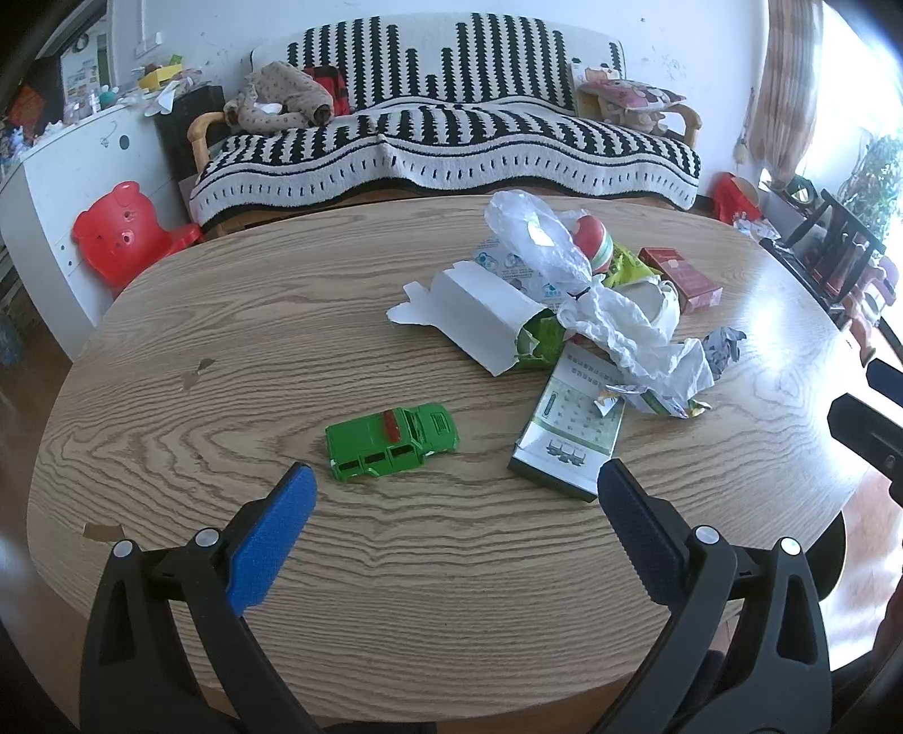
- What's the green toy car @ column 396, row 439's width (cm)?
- 3.6 centimeters.
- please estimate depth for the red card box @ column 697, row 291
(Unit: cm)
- 28.8 centimeters.
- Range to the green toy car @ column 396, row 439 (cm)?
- 19.1 centimeters.
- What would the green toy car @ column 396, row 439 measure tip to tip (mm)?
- 77 millimeters.
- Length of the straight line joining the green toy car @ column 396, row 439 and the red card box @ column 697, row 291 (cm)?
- 32.4 centimeters.
